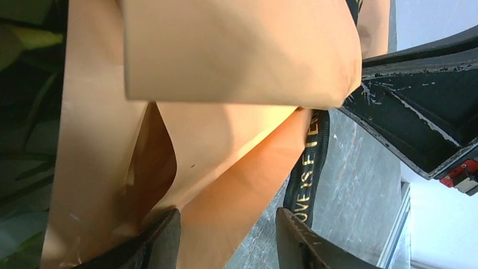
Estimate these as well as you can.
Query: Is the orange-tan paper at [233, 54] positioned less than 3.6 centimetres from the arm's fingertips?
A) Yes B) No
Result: B
